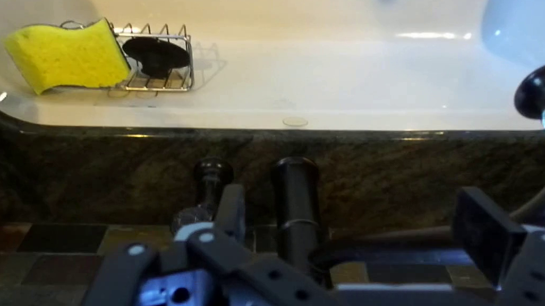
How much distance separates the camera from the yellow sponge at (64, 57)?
44.4cm.
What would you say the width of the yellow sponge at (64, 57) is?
6.5cm.
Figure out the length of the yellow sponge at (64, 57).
11.9cm.
